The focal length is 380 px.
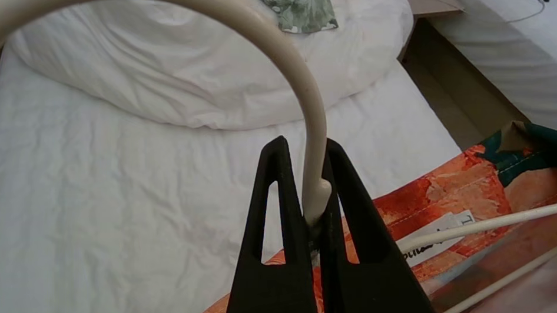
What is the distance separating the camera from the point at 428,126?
3.430ft

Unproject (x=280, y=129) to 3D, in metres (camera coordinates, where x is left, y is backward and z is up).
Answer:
(-0.004, -0.980, 0.067)

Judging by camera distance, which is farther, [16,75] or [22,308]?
[16,75]

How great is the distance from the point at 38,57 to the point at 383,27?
947mm

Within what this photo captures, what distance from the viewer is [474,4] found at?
1643 mm

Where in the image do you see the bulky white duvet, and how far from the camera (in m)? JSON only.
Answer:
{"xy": [197, 67], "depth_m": 0.880}

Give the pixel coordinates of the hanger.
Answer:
(315,142)

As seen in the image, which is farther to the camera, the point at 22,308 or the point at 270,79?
the point at 270,79

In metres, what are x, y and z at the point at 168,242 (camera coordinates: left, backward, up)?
(0.222, -0.760, -0.173)

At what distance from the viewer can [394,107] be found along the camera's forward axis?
3.502ft

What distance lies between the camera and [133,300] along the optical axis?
2.221 feet

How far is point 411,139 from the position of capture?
99.6 centimetres

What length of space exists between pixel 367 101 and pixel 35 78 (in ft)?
3.023

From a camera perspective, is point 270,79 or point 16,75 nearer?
point 270,79

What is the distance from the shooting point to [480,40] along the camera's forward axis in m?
1.652

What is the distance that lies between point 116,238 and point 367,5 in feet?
3.118

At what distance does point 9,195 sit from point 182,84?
1.458 ft

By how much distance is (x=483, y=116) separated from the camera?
73.10 inches

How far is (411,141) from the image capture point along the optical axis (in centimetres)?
98.9
